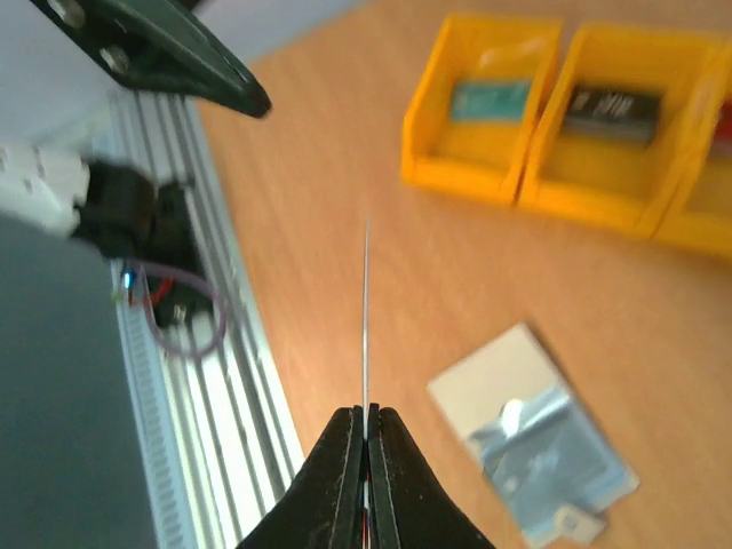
Along the viewing direction, how far away is the spot at (695, 365)? [mm] Digits only. 379
Find the distance between the spot at (344, 109) and the camera. [mm] Digits only. 571
how far away is the yellow bin at (583, 200) from the camera in this shot
[mm] Digits only. 411
Let me know the depth of the spot at (259, 28). [mm] Digits only. 671
How far does the spot at (629, 255) lie from the point of view of this shot? [mm] Digits only. 423
Taking 500 mm as the threshold, is the spot at (658, 272) beyond it from the camera? True or false? False
How far is the spot at (591, 213) from me, looking through this camera? [mm] Digits only. 412
